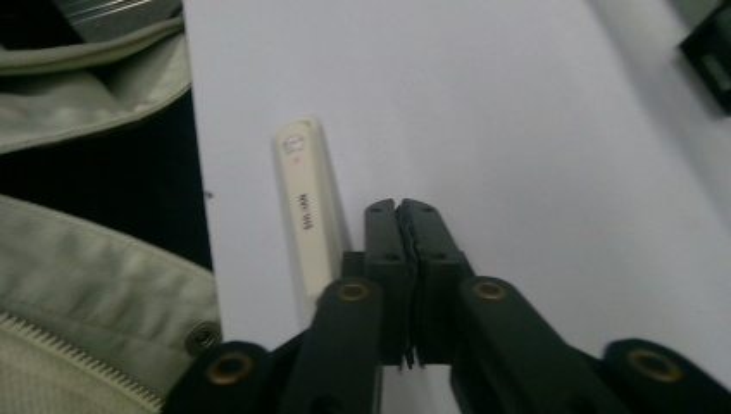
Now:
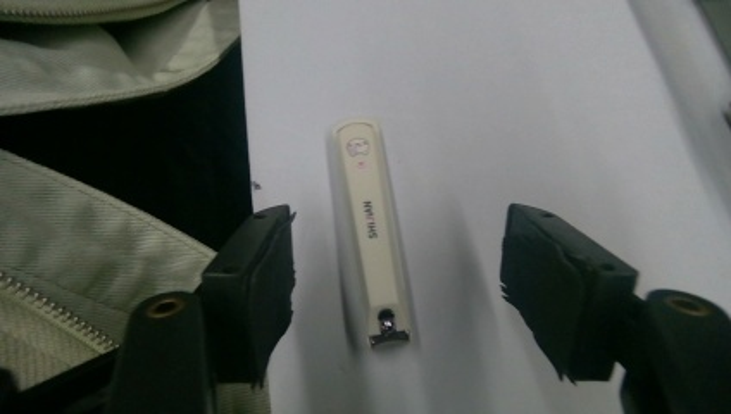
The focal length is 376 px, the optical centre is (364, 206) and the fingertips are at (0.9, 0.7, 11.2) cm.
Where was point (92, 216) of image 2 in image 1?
[74, 244]
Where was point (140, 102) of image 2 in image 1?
[115, 133]
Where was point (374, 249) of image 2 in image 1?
[309, 240]
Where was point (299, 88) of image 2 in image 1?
[243, 97]
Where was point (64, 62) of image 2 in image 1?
[45, 106]
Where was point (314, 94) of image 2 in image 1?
[257, 100]
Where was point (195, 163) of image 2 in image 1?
[179, 185]
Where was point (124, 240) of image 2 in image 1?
[108, 263]
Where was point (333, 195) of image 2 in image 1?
[279, 192]
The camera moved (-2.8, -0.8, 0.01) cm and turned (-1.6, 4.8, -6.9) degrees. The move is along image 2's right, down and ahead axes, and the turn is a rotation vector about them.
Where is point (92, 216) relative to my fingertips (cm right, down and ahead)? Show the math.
In image 1: (74, 244)
Lens distortion: small
Without the rotation = (74, 244) rotated by (1.6, -4.8, 6.9) degrees = (19, 196)
Parallax in x = 19 - 92 = -73 px
Pixels from centre = 19 - 364 = -345 px
Depth = (focal length * move right - pixels from centre * move ahead) / parallax = (376 * (-2.8) - (-345) * 0.01) / (-73) = (-1052.8 - (-3.45)) / (-73) = -1049.35 / (-73) = 14.4 cm
Right of the camera ~ -10.6 cm
Down from the camera ~ 0.4 cm
Offset = (right, down, depth) - fingertips = (-10.6, 0.4, 14.4) - (0.9, 0.7, 11.2) = (-11.5, -0.3, 3.2) cm
Would the fingertips close on that exact spot? no
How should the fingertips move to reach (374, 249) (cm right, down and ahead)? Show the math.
In image 1: (309, 240)
Lens distortion: small
Without the rotation = (309, 240) rotated by (1.6, -4.8, 6.9) degrees = (273, 221)
Parallax in x = 273 - 374 = -101 px
Pixels from centre = 273 - 364 = -91 px
Depth = (focal length * move right - pixels from centre * move ahead) / parallax = (376 * (-2.8) - (-91) * 0.01) / (-101) = (-1052.8 - (-0.91)) / (-101) = -1051.89 / (-101) = 10.4 cm
Right of the camera = (x - centre x) * depth / focal length = (374 - 364) * 10.4 / 376 = 0.3 cm
Down from the camera = (y - centre y) * depth / focal length = (249 - 206) * 10.4 / 376 = 1.2 cm
Offset = (right, down, depth) - fingertips = (0.3, 1.2, 10.4) - (0.9, 0.7, 11.2) = (-0.6, 0.5, -0.8) cm
Would the fingertips close on that exact spot? yes
